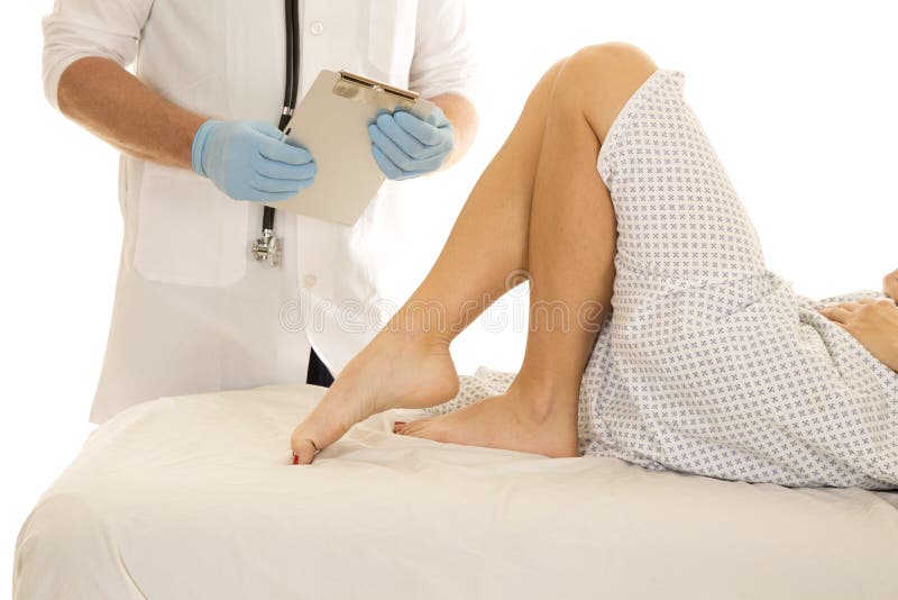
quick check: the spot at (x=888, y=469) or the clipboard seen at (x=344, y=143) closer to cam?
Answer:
The spot at (x=888, y=469)
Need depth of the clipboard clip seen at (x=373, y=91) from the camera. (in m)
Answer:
2.04m
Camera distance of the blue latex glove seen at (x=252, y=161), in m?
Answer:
2.08m
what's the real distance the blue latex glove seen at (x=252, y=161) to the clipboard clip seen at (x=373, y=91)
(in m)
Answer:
0.20m
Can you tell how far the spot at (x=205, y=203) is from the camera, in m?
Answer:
2.27m
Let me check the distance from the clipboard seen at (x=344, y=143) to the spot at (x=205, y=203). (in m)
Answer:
0.27m
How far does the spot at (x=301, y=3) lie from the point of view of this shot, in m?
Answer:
2.28m
